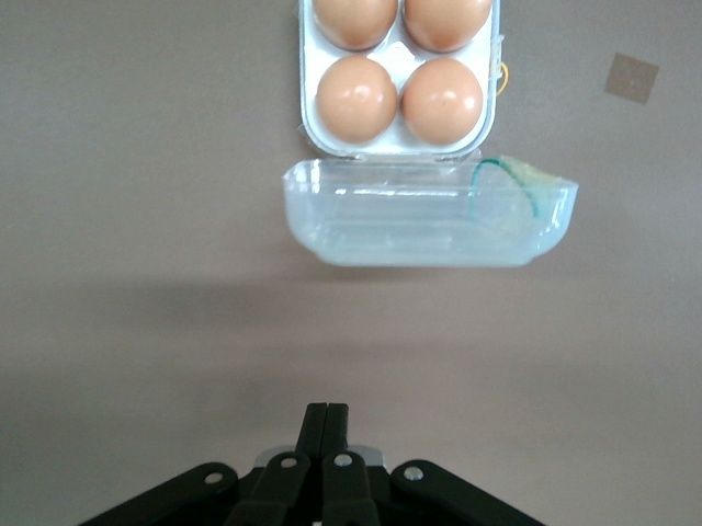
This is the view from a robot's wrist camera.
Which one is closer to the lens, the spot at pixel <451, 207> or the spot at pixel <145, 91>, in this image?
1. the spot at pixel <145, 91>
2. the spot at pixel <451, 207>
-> 2.
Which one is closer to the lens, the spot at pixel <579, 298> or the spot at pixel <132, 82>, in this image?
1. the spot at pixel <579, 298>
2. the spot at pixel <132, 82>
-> 2.
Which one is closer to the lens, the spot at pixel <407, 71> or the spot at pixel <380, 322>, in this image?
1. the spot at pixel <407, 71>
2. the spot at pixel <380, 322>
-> 1.
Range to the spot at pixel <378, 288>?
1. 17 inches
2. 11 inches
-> 2.
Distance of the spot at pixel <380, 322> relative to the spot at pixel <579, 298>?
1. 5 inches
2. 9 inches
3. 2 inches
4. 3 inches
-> 1.
